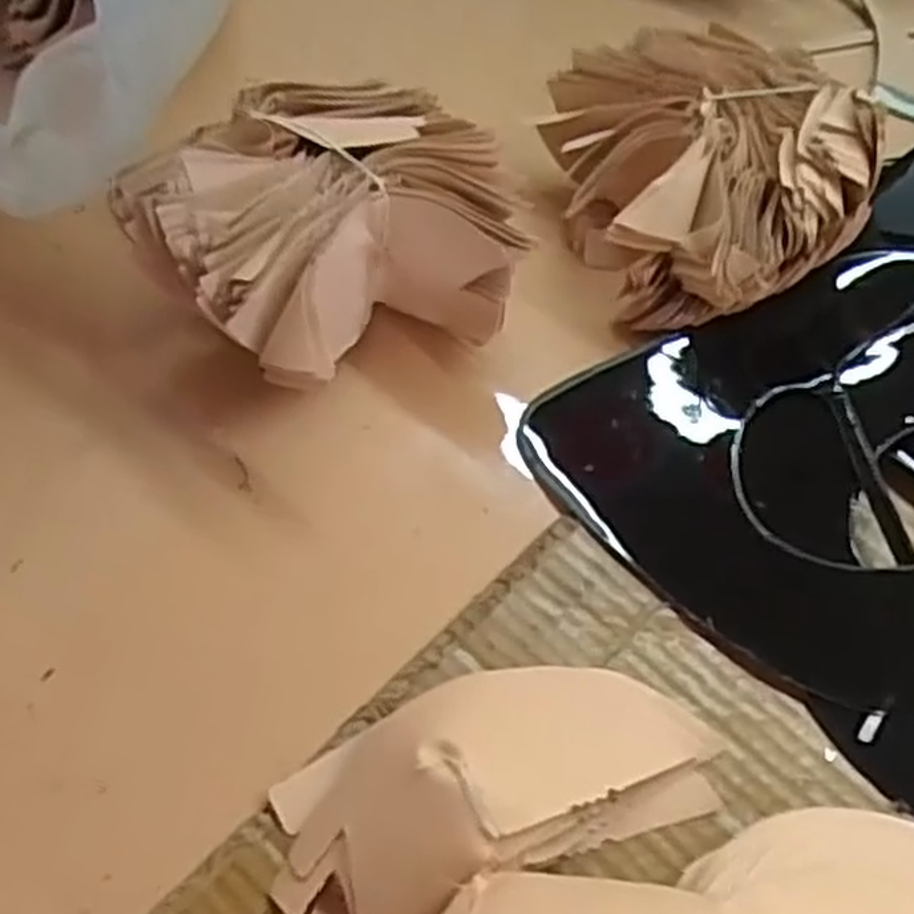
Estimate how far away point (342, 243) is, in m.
0.380
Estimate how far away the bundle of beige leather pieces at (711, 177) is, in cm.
46.0
